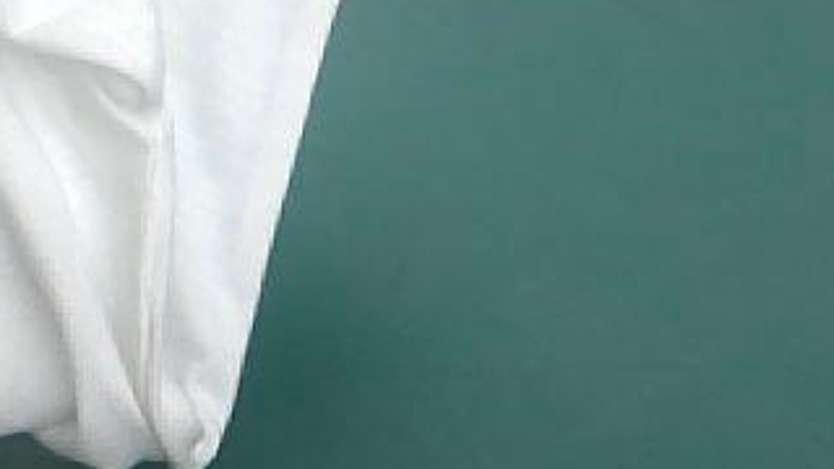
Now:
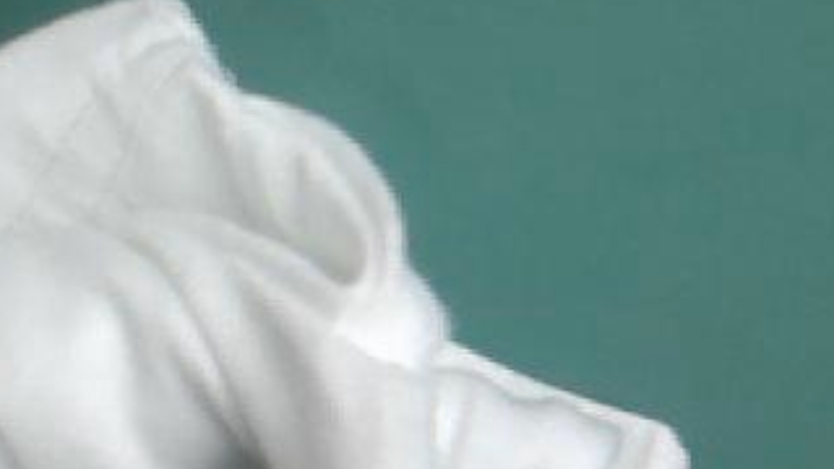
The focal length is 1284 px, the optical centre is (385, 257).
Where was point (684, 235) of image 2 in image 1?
out of view
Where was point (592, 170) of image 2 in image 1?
out of view
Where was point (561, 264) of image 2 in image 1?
out of view
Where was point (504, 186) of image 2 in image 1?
out of view
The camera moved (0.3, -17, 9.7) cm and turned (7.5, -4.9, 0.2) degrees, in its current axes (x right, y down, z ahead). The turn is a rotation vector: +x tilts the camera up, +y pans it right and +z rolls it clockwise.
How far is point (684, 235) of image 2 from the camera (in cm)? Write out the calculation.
In image 1: out of view, so can't triangulate
Depth ≈ 18.8 cm
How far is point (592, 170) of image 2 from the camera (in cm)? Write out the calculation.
In image 1: out of view, so can't triangulate
Depth ≈ 18.8 cm
